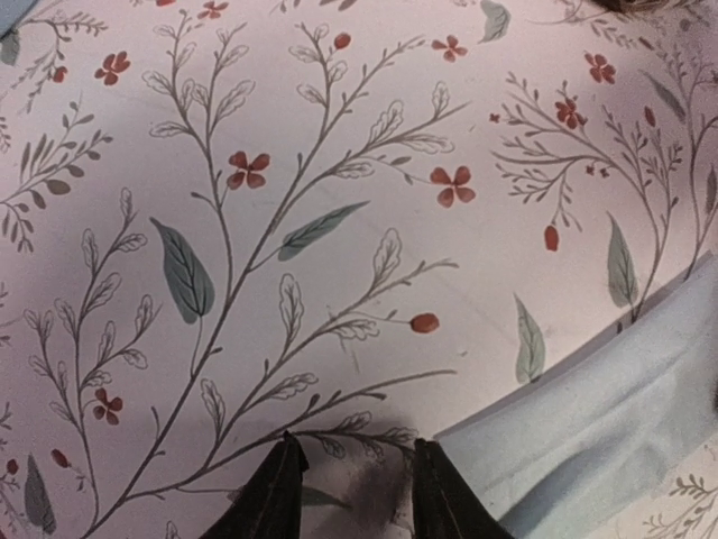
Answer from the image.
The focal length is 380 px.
Determine whether pixel (333, 410) is located at a distance greater than 5 centimetres from the camera. Format: JSON
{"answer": true}
Tell me how far into the scene pixel (75, 229) sits, measured from the camera. Use cm. Format: JSON
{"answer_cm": 10.6}
depth of pixel (194, 149)
Use cm. Format: JSON
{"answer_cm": 11.1}
Taking depth into account, what's the distance between pixel (671, 320) and pixel (631, 408)? Use cm. Format: JSON
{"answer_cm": 3.6}
camera to pixel (635, 446) distance pls
Use cm. Format: JSON
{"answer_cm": 10.0}
From where this photo was taken, how far away is pixel (631, 408)? Use cm. Format: JSON
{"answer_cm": 10.2}
Estimate the distance from the camera to pixel (671, 320). Use cm. Format: JSON
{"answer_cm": 10.7}
